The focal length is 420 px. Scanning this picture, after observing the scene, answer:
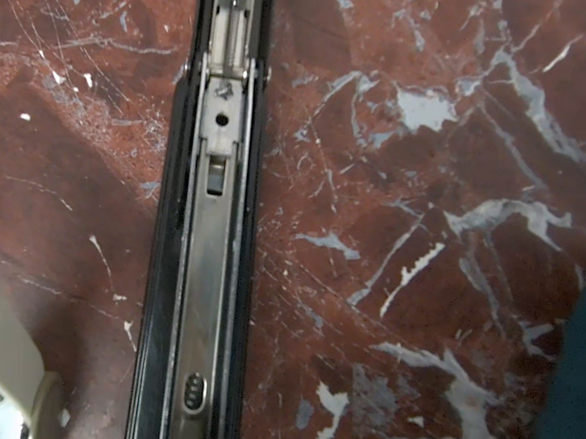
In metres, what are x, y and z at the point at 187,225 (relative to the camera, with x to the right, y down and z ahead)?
(-0.029, 0.002, 0.113)

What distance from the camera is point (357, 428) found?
148 millimetres

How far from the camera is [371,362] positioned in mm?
152

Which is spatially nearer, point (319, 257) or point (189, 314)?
point (189, 314)

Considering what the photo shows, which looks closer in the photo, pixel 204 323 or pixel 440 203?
pixel 204 323

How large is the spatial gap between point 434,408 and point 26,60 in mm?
180

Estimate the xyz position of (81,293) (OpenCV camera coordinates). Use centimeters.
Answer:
(-7.1, 2.4, 13.0)

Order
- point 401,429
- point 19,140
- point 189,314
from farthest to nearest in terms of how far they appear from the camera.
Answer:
point 401,429, point 19,140, point 189,314

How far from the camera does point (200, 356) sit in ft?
0.358

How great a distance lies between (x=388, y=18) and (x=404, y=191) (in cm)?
6.1

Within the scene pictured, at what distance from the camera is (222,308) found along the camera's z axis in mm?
113

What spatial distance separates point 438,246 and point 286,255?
0.052 meters

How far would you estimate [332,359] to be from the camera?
0.489 ft

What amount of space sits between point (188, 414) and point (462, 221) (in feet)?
0.367

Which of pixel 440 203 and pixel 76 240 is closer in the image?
pixel 76 240

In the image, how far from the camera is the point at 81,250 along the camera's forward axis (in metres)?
0.132

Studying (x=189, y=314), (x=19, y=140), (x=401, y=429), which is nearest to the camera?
(x=189, y=314)

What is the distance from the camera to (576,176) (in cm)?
17.9

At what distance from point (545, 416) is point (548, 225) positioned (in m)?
0.059

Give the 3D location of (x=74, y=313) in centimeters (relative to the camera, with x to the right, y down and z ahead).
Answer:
(-7.3, 3.0, 12.9)

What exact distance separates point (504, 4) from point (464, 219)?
0.255ft

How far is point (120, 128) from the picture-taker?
140mm

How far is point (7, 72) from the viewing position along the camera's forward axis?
0.132 metres
